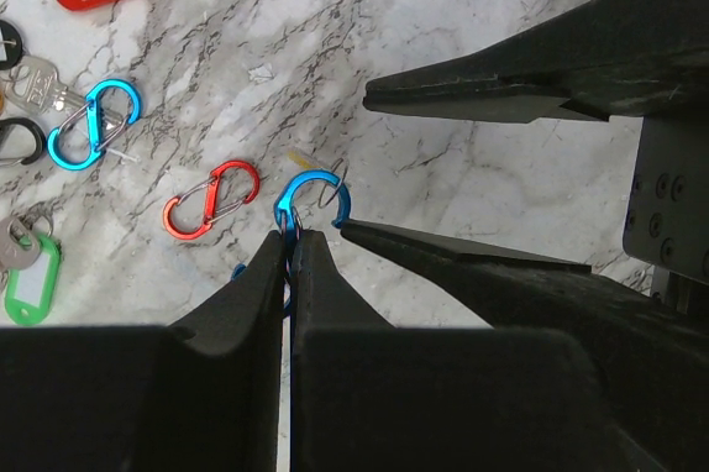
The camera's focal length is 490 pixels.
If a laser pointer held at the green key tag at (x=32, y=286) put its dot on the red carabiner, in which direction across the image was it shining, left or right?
right
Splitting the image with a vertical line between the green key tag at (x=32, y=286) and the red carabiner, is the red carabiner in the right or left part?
right
